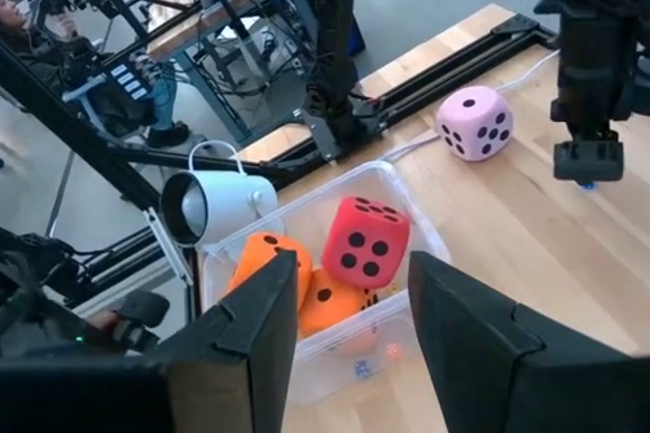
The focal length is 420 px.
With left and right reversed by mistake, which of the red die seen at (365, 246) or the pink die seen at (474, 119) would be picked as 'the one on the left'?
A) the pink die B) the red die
A
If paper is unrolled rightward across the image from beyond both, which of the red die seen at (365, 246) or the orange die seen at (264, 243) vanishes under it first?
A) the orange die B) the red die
A
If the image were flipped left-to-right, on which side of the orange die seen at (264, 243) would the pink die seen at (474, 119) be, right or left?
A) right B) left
B
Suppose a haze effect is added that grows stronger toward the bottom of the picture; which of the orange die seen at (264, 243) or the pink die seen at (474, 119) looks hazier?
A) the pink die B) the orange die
B
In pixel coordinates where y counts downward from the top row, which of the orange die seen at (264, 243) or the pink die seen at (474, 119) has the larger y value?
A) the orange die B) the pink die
A
